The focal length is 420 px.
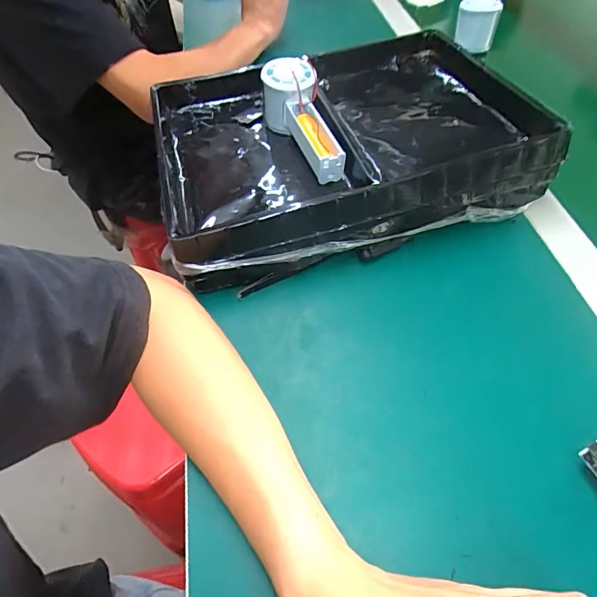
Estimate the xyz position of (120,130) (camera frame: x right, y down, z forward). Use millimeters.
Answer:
(-278, -262, 661)

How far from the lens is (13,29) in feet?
1.829

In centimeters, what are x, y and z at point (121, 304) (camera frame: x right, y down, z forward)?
(-11.8, 0.4, 28.1)

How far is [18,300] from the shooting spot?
231 mm

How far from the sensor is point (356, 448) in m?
0.316

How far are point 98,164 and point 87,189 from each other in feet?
0.341

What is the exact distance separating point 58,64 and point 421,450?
66.3cm

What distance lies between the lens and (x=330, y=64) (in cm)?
55.8

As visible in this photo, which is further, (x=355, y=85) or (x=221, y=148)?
(x=355, y=85)

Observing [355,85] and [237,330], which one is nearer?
[237,330]

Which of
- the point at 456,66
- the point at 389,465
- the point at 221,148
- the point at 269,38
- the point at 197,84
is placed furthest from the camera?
the point at 269,38

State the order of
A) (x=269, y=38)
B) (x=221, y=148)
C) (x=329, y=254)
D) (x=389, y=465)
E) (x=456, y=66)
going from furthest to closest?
(x=269, y=38)
(x=456, y=66)
(x=221, y=148)
(x=329, y=254)
(x=389, y=465)

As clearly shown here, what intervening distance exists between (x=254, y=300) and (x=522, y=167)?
0.908ft

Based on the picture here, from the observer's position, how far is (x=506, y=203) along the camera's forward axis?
1.386ft

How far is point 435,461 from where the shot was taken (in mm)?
313

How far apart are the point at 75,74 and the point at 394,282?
0.530 metres

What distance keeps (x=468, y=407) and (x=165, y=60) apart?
552mm

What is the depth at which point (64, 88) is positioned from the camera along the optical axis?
0.622 m

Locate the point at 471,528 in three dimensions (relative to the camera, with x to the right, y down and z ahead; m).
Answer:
(0.115, 0.153, 0.280)

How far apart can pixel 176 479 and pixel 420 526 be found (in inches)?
16.42

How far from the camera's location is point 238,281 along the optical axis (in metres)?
0.393

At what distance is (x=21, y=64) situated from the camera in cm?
61.2
